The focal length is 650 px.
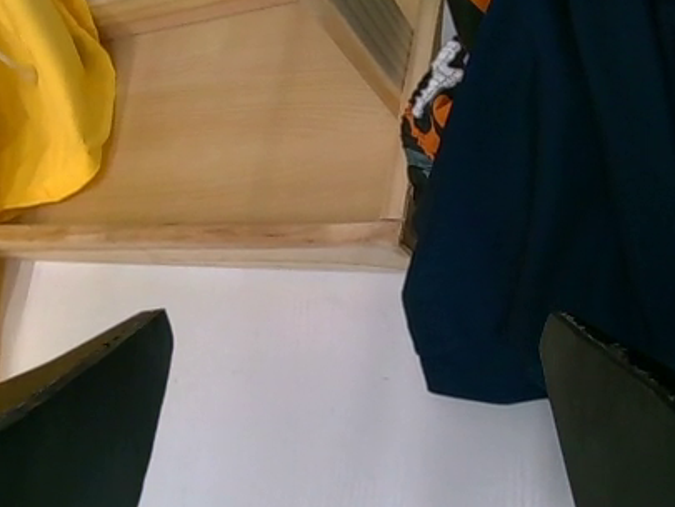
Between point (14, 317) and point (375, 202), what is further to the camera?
point (14, 317)

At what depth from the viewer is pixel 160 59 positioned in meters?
0.642

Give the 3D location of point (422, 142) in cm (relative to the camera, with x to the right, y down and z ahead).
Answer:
(3.9, -5.3, 31.7)

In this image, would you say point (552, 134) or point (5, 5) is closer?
point (552, 134)

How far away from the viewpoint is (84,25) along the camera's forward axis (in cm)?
63.5

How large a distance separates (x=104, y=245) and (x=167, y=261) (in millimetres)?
58

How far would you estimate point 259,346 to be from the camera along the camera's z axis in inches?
18.65

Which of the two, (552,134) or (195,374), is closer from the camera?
(552,134)

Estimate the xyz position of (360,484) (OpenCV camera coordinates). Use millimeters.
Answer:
(12, 141, 401)

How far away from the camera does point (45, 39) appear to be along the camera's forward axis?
57.5 cm

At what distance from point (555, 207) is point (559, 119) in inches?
1.36

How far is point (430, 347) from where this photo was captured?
34.6 cm

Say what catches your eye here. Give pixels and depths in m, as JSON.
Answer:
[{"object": "navy shorts", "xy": [614, 112], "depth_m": 0.248}]

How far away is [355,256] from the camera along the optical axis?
1.318ft

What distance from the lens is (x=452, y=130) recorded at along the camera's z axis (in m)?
0.276

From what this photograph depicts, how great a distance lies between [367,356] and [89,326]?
0.865ft

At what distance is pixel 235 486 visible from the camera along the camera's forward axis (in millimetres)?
439

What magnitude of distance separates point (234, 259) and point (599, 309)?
27.6 centimetres
